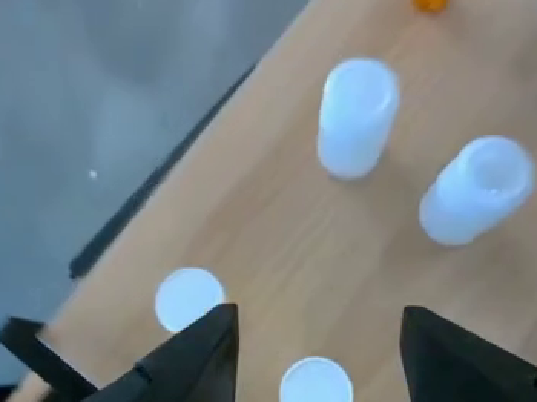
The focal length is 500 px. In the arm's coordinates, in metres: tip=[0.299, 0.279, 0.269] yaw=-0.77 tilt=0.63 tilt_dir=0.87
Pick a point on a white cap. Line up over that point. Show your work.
White cap: pixel (316, 384)
Spot straight below the gripper: (322, 352)
Offset right in the image: about -0.002 m
Offset up in the image: about -0.012 m
Image right, in the arm's axes = (cos(yaw), sin(yaw)) = (cos(-0.77), sin(-0.77)) = (0.718, -0.696)
Image up, in the arm's axes = (-sin(yaw), cos(yaw)) = (0.696, 0.718)
Move = offset right * image right + offset up * image up = -0.002 * (0.718, -0.696) + (-0.012) * (0.696, 0.718) = (-0.010, -0.007) m
Goal = tip + move = (0.299, 0.279) + (-0.010, -0.007) = (0.289, 0.272) m
Distance to move = sqrt((-0.010)^2 + (-0.007)^2) = 0.012 m
Lined up before the move (within 0.02 m)? 0.012 < 0.02, so yes
